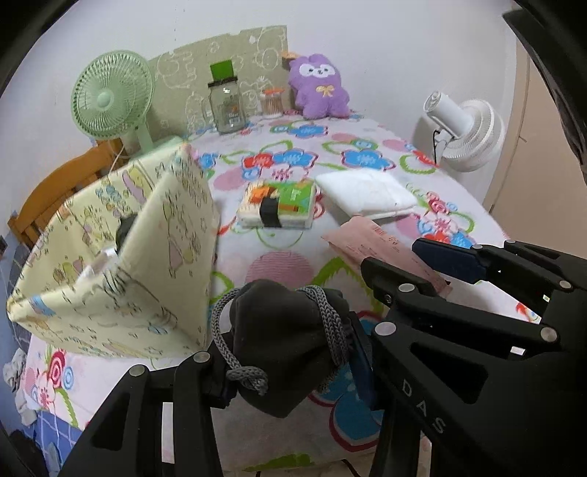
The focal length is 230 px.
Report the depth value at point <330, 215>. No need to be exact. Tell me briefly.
Point <330, 215> sits about 23 cm away.
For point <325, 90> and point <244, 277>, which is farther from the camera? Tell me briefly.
It would be point <325, 90>.
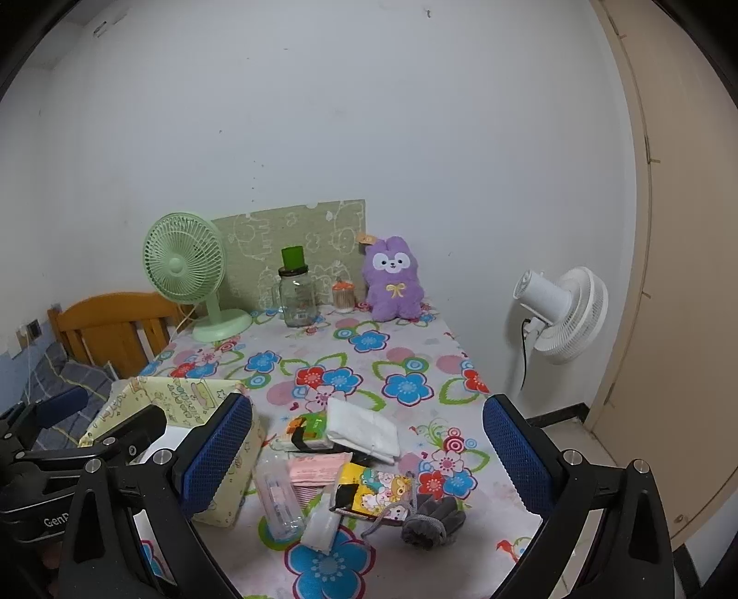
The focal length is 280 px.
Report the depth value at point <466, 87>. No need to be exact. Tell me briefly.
Point <466, 87> sits about 57 cm away.
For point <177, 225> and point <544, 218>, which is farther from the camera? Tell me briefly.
It would be point <544, 218>.
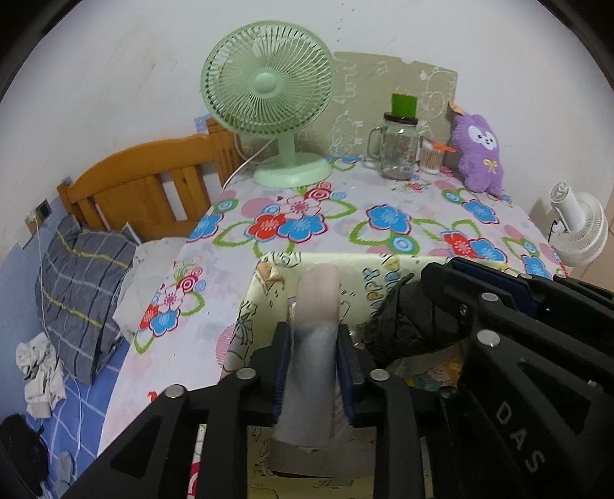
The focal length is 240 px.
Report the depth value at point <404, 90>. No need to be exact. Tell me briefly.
Point <404, 90> sits about 41 cm away.
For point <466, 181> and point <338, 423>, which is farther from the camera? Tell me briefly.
It would be point <466, 181>.
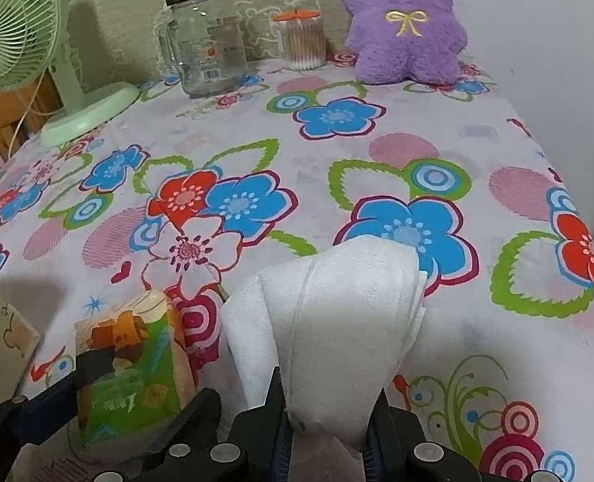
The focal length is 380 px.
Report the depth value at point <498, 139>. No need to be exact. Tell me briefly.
Point <498, 139> sits about 28 cm away.
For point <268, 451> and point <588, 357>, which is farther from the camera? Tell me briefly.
It would be point <588, 357>.
